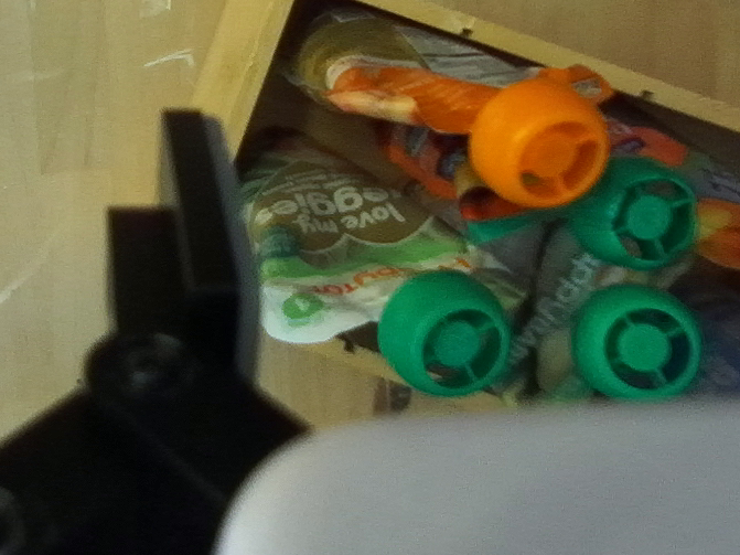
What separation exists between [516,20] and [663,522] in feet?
1.349

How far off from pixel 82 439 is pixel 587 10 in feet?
1.357

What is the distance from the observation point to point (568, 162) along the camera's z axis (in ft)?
1.013

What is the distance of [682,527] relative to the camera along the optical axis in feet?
0.293

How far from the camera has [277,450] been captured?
106 mm

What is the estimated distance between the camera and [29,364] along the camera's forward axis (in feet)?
1.490

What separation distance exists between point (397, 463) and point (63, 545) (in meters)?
0.033

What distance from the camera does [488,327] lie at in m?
0.316

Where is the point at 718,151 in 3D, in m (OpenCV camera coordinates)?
(0.129, -0.050, 0.488)

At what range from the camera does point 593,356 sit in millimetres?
342

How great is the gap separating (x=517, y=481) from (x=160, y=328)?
4.9 centimetres

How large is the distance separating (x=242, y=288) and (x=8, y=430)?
1.194ft

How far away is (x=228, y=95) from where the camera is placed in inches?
15.91

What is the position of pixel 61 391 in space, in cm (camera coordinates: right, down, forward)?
(-12.3, 4.7, 46.3)

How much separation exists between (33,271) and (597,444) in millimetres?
374

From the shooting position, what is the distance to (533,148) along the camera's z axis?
304 millimetres

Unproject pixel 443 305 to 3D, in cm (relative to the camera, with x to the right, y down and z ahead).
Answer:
(1.7, 0.6, 31.0)

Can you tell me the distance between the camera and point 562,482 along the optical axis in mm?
93
